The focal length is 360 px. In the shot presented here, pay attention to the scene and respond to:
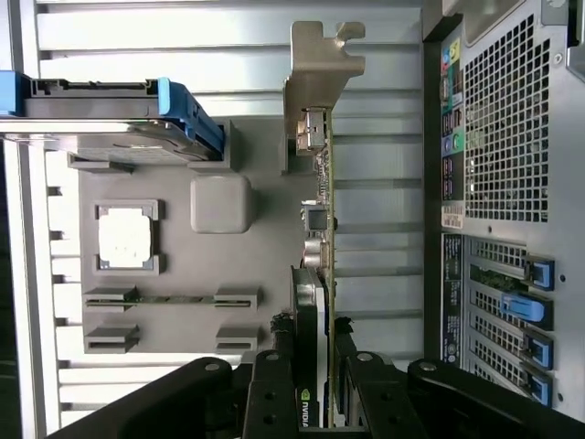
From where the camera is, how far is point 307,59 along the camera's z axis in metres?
0.120

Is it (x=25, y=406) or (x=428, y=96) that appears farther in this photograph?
(x=25, y=406)

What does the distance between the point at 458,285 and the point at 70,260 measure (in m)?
0.346

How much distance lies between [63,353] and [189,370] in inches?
12.05

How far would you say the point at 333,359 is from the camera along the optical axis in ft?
0.436

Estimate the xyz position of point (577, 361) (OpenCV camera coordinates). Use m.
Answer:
(0.133, 0.064, 0.165)

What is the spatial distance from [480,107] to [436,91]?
0.064 metres

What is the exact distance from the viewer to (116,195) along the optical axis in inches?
12.33

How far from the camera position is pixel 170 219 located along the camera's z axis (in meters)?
0.316

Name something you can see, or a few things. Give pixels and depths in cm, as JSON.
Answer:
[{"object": "upright gpu", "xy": [320, 228], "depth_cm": 15.2}, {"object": "gray holder", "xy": [220, 301], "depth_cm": 29.7}]

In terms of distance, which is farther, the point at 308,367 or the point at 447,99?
the point at 447,99

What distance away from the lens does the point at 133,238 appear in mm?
301

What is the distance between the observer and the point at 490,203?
23.4cm

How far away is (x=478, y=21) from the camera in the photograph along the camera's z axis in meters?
0.243

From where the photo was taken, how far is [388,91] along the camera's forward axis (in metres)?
0.315

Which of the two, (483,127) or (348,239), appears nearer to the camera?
(483,127)

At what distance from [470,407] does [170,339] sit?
0.933ft

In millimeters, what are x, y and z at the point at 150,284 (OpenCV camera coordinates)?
(-125, 54, 318)
